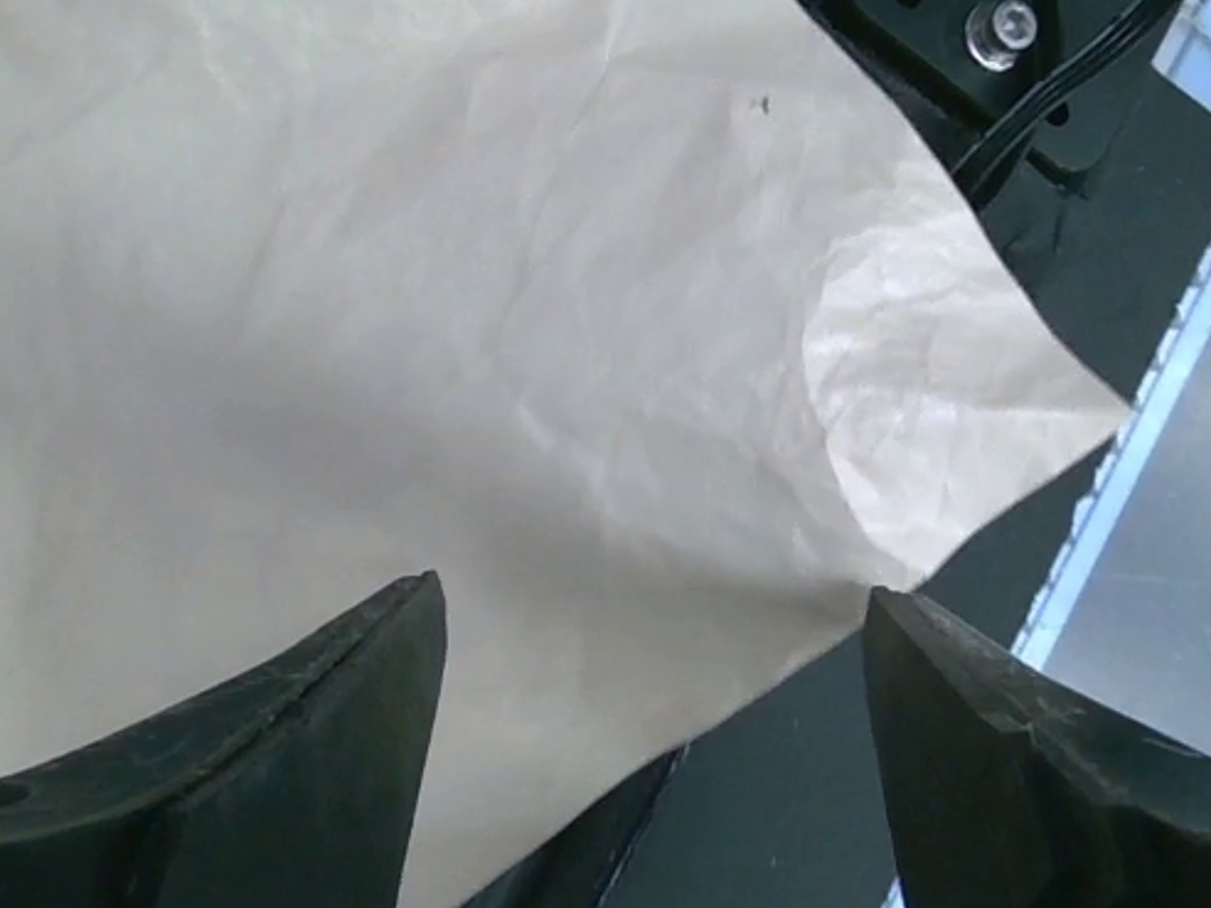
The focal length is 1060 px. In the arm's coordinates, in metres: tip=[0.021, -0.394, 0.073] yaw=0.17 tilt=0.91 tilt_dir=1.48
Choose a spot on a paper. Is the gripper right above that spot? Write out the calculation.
Paper: at (262, 244)
Where the gripper would land: (602, 594)
Gap right in the picture ≈ -0.055 m
Gap up in the picture ≈ 0.060 m
Picture right, in the arm's axes = (cos(yaw), sin(yaw)) = (cos(0.17), sin(0.17)) = (0.986, 0.169)
Picture up, in the arm's axes = (-sin(yaw), cos(yaw)) = (-0.169, 0.986)
Move = gap right × picture right + gap up × picture up = -0.055 × (0.986, 0.169) + 0.060 × (-0.169, 0.986) = (-0.064, 0.050) m
Goal = tip + move = (0.021, -0.394) + (-0.064, 0.050) = (-0.043, -0.344) m
Length of the move = √((-0.064)² + 0.050²) = 0.081 m
Lined up (within 0.02 m)? 0.081 ≥ 0.02, so no
